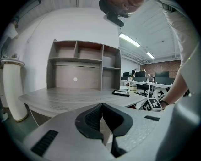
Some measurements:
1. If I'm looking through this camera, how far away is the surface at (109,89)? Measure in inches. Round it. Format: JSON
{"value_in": 24}
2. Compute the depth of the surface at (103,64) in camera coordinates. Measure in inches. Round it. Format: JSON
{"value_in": 26}
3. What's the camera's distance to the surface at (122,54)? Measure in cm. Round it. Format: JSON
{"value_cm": 360}
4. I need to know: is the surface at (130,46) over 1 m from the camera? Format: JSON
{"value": true}
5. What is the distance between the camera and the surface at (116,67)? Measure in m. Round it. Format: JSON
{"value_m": 0.67}
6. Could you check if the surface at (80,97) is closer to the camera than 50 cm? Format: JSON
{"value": true}
